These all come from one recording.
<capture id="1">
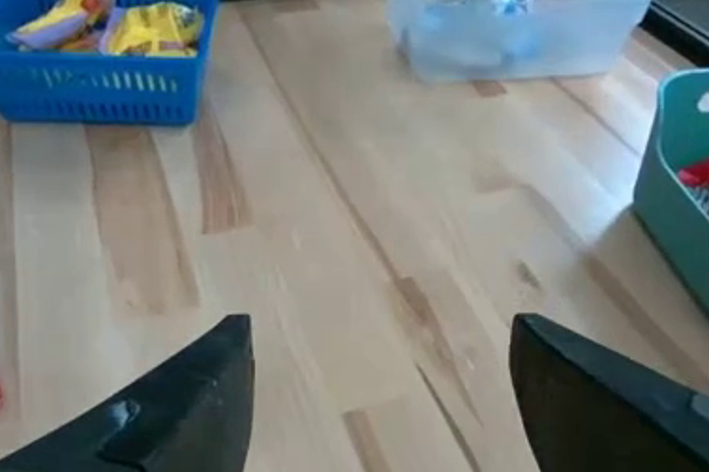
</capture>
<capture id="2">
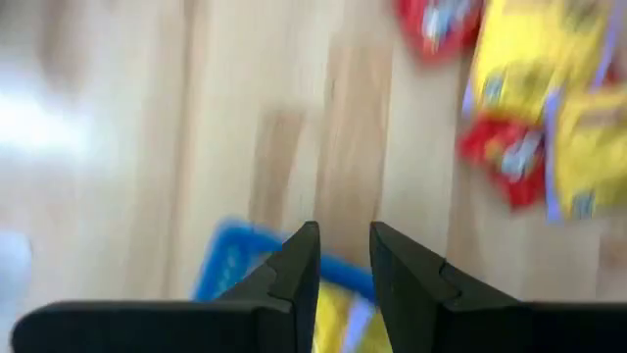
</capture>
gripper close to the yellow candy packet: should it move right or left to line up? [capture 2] Right.
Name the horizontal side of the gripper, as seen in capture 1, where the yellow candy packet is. Left.
